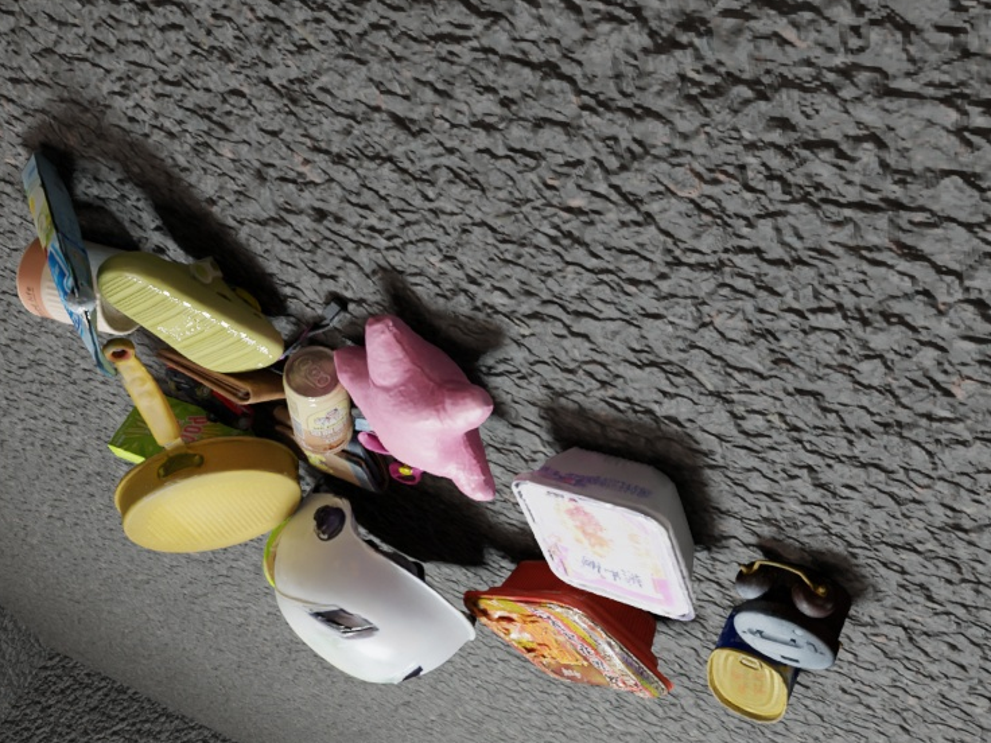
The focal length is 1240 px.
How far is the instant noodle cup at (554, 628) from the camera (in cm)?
123.9
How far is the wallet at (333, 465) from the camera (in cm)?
126.8
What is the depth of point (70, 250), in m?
1.050
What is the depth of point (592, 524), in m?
1.004
